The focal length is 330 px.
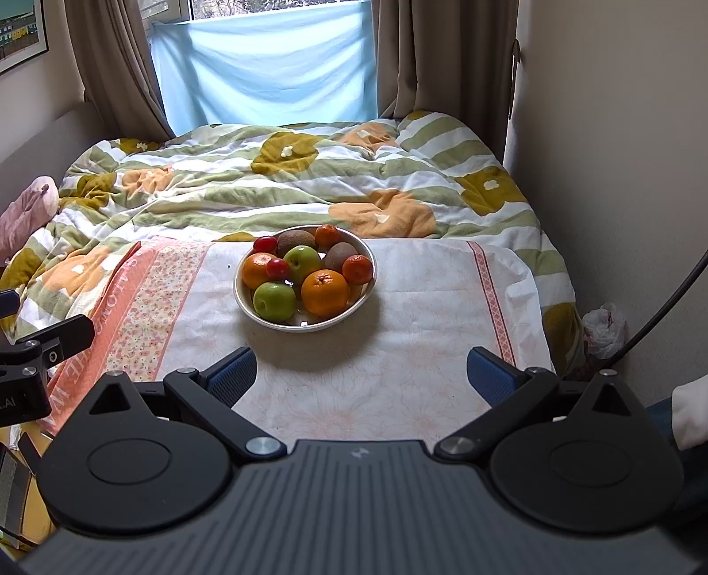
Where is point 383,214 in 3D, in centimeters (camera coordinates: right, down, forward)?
(6.9, -16.1, 88.8)

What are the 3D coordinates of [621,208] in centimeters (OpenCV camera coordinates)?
(71.0, -17.5, 66.9)

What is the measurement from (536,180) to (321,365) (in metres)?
1.167

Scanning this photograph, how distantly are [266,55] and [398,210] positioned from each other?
114.6 cm

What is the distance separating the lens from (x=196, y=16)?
3.725 feet

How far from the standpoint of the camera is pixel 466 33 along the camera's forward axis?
1063 millimetres

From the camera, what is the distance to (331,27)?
1.230 m

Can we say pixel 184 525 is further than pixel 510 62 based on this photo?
No

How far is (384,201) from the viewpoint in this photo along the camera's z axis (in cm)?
93.3

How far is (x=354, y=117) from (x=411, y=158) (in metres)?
0.705

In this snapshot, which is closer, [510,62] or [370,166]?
[370,166]

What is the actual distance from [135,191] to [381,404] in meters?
1.185

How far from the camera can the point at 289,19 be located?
119.1 cm

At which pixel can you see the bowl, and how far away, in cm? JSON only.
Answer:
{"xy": [283, 320], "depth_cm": 40.8}

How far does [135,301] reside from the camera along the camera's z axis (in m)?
0.462

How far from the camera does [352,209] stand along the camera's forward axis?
88.9 cm

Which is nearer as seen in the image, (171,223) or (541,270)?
(541,270)

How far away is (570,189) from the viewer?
0.914m
